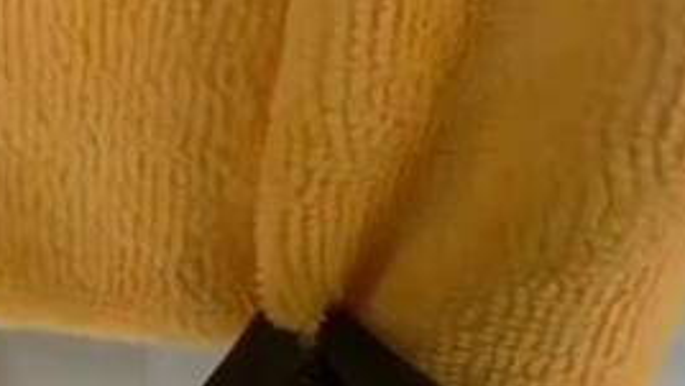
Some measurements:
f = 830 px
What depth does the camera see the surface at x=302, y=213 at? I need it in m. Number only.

0.107

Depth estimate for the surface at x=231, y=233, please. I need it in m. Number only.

0.110

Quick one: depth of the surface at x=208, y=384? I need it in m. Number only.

0.080

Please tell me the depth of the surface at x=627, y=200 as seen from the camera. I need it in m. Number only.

0.104

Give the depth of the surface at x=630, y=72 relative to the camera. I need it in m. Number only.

0.101

